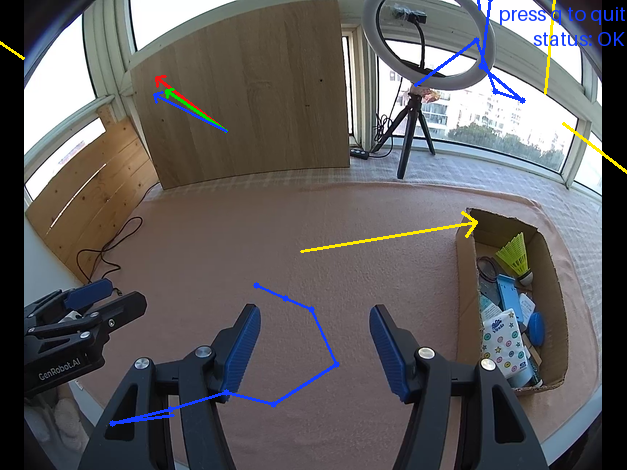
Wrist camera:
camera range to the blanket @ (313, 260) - 31.3 cm
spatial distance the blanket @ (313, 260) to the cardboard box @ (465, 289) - 21.0 cm
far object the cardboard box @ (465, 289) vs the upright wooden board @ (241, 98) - The upright wooden board
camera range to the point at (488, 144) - 57.0 cm
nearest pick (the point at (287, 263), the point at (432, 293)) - The point at (432, 293)
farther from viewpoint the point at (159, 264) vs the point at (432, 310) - The point at (159, 264)
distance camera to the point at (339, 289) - 28.0 cm
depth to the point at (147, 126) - 38.7 cm
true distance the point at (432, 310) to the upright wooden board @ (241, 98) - 50.7 cm
